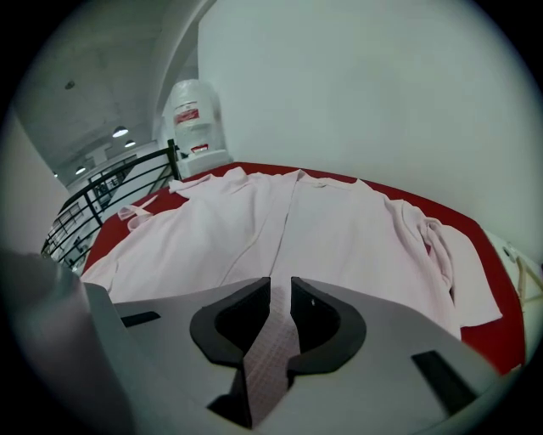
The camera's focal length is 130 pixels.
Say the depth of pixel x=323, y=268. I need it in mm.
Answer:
about 125 mm
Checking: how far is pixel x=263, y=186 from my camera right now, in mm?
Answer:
about 329 mm
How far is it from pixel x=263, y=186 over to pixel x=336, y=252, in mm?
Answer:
about 247 mm
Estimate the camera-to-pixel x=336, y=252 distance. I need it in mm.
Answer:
about 140 mm
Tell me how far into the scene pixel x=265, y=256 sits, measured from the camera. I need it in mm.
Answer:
about 144 mm
